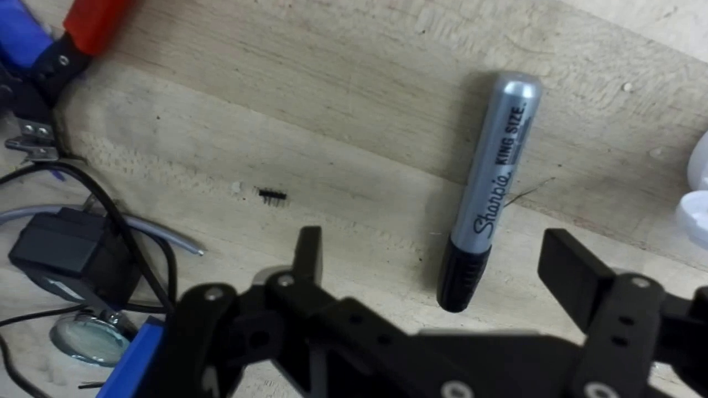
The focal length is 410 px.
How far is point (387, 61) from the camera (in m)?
0.182
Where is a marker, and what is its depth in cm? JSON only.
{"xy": [489, 177], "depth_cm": 18.8}
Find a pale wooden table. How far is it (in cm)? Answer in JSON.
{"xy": [332, 99], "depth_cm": 19.4}
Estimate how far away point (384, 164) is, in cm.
21.1
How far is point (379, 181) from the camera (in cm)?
21.7
